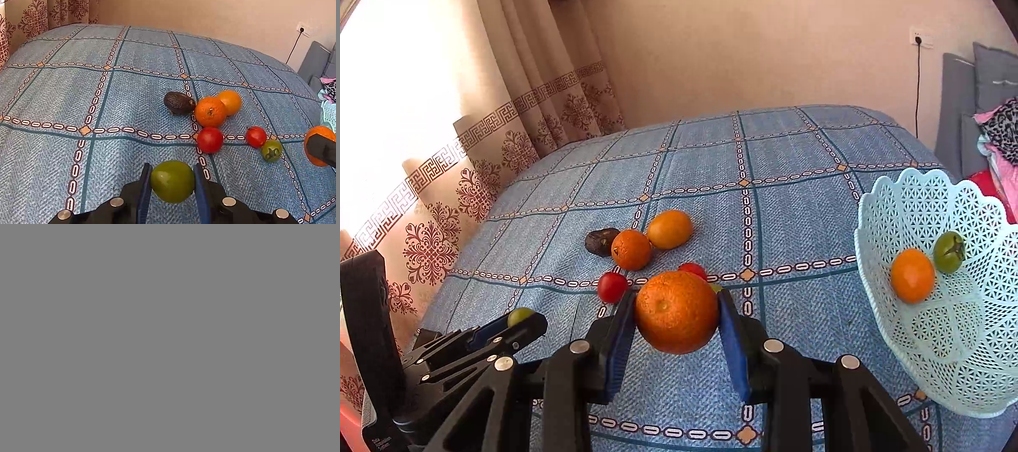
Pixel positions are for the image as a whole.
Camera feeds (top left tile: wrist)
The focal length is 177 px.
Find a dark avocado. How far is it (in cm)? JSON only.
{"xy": [178, 102], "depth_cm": 20.1}
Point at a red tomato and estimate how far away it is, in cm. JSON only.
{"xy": [210, 140], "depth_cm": 17.7}
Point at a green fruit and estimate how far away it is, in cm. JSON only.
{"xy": [173, 181], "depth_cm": 10.2}
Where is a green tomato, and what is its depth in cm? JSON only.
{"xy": [272, 149], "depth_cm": 18.3}
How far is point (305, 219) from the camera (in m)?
0.14
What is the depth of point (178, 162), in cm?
11.3
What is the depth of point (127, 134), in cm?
17.4
